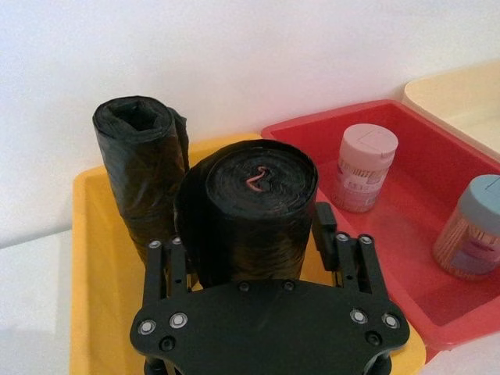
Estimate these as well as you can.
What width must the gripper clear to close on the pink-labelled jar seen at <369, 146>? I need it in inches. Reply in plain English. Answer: Edge to edge, the pink-labelled jar seen at <369, 146> spans 1.9in.
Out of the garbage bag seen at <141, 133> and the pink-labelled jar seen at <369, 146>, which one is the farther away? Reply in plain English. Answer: Looking at the garbage bag seen at <141, 133> and the pink-labelled jar seen at <369, 146>, the one further back is the pink-labelled jar.
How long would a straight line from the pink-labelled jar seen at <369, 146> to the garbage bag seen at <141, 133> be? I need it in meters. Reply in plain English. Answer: Taking depth into account, the pink-labelled jar seen at <369, 146> and the garbage bag seen at <141, 133> are 0.208m apart.
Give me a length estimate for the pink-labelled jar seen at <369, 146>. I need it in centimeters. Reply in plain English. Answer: At full length, the pink-labelled jar seen at <369, 146> measures close to 9.1cm.
